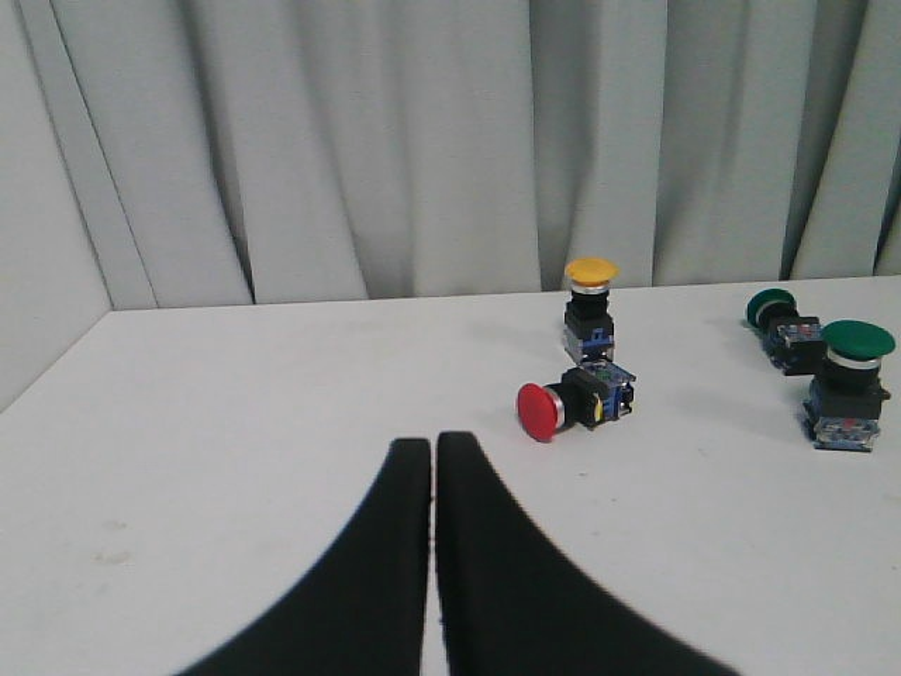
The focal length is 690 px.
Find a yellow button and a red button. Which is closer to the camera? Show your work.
Yellow button: pixel (586, 271), depth ≈ 52.3 cm
Red button: pixel (537, 407), depth ≈ 45.3 cm
Depths: 45.3 < 52.3
Answer: red button
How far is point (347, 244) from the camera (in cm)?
66.7
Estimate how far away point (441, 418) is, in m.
0.495
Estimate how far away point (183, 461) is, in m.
0.474
